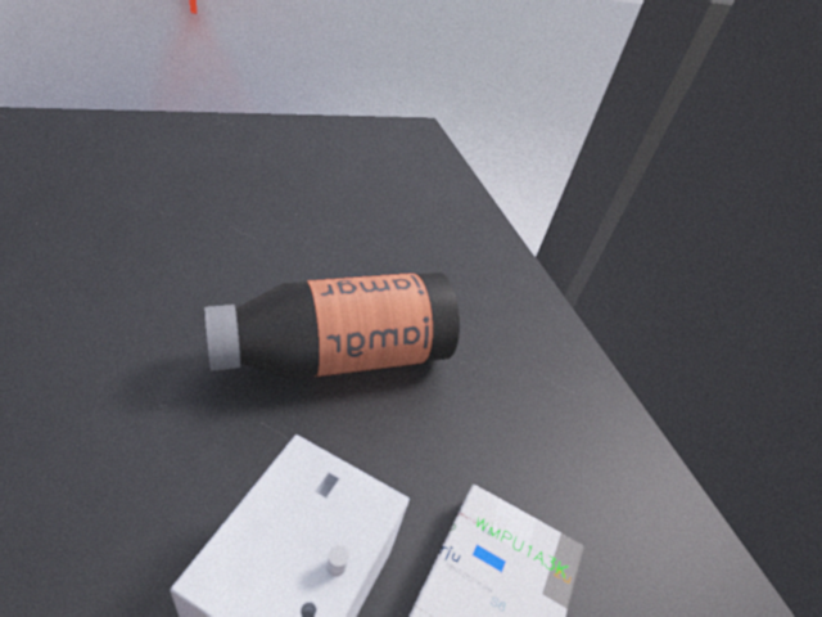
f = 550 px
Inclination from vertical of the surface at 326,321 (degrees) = 53
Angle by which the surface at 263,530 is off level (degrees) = 0
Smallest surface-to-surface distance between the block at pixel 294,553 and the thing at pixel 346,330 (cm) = 5.0
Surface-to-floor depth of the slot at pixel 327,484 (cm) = 0.7
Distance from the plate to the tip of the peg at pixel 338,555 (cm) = 0.9
